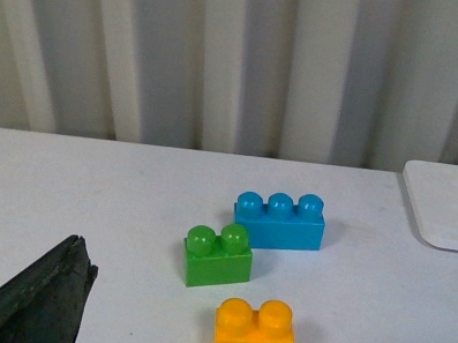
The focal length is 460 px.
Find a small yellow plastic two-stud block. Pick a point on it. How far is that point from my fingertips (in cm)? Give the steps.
Where the fingertips would meet: pixel (271, 264), depth ≈ 10.2 cm
Small yellow plastic two-stud block: pixel (250, 338), depth ≈ 36.2 cm
Ahead = object depth − fingertip depth = 36.2 − 10.2 = 26.0 cm
Right of the fingertips ≈ 0.7 cm
Down from the fingertips ≈ 11.4 cm
Distance = √(ahead² + right² + down²) = √(26.0² + 0.7² + 11.4²) = 28.4 cm
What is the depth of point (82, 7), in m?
0.643
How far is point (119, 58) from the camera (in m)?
0.646
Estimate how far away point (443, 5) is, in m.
0.571
